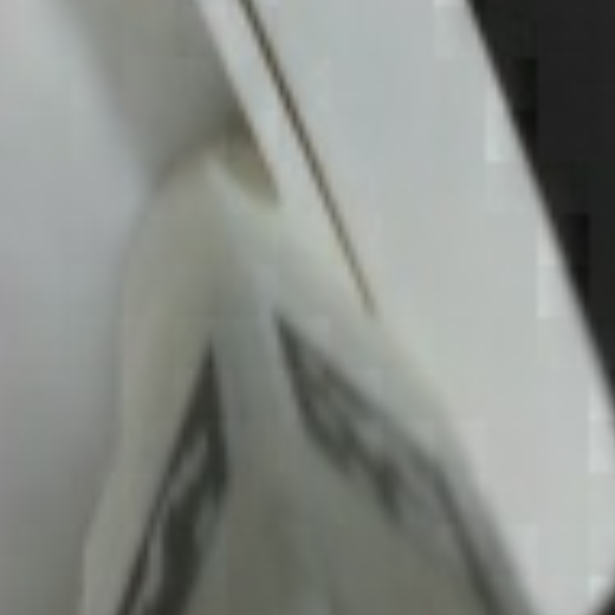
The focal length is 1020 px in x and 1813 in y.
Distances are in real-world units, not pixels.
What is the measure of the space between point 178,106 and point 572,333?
0.06m

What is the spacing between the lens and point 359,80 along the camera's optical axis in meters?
0.12

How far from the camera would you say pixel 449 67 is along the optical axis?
123 millimetres

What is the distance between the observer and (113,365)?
0.484 ft

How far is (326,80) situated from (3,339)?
55 millimetres

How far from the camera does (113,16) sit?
0.14 meters

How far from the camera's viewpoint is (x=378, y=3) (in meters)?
0.12

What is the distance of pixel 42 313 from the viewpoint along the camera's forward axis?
0.14m

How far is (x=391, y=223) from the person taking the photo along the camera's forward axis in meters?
0.12

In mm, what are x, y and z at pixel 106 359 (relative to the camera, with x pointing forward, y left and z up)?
(147, 29, -4)

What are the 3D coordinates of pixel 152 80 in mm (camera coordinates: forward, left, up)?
(142, 22, 18)

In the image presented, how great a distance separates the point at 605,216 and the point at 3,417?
9.2cm

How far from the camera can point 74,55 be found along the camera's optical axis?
140mm

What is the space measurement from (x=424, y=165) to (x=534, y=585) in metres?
0.04

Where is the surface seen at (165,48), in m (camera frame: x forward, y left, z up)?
(0.142, 0.020, 0.021)

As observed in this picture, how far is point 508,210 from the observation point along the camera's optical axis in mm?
126
